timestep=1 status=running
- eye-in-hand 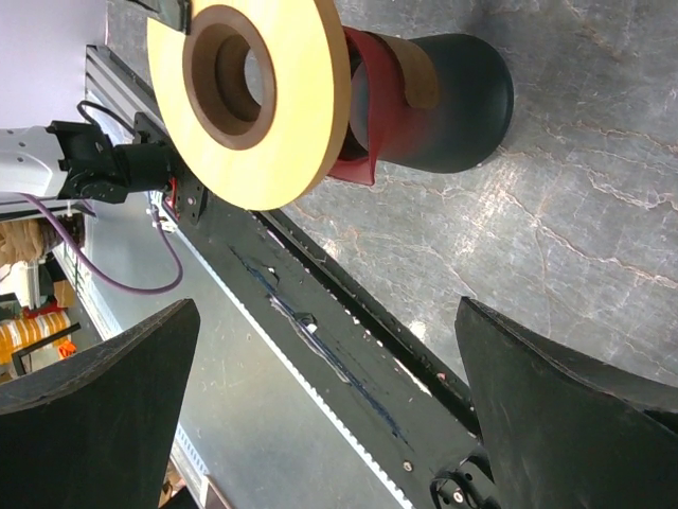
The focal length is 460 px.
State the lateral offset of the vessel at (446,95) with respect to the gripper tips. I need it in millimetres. right by 66mm
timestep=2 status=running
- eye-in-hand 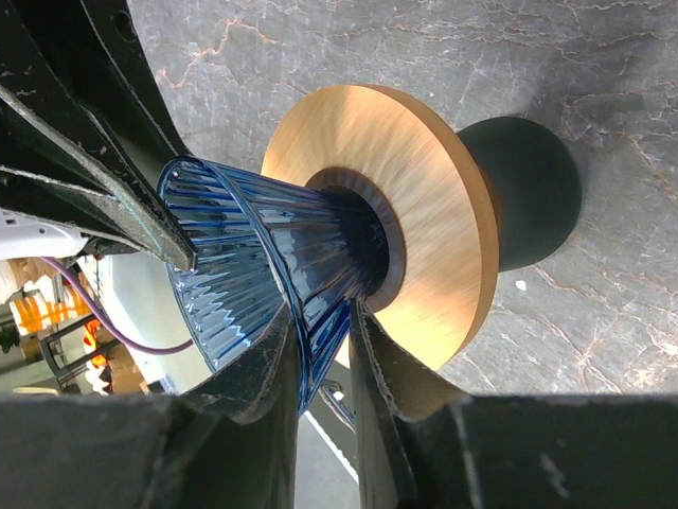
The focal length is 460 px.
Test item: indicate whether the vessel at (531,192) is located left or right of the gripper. right
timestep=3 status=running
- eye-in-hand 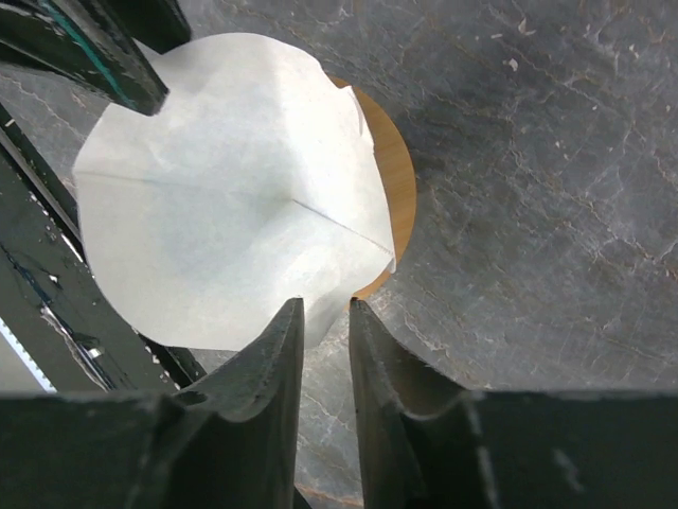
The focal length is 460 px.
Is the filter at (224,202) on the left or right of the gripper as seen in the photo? left
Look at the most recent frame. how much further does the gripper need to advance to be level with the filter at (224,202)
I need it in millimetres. 44mm
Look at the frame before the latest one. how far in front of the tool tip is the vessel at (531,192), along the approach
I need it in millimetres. 103mm
